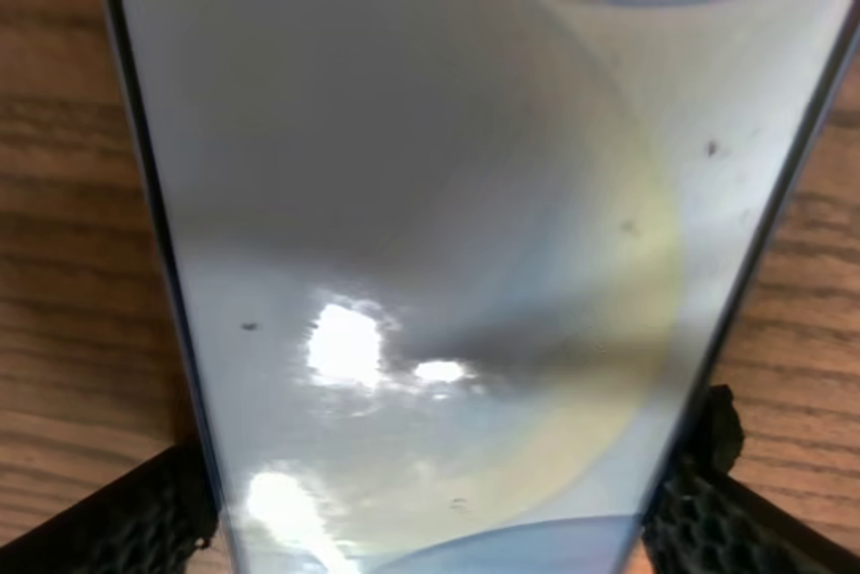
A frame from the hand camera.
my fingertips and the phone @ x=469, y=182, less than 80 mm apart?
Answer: Yes.
